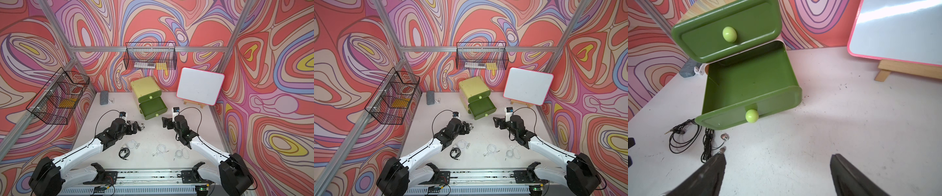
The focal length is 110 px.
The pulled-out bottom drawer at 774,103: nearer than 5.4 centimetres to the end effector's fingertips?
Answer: No.
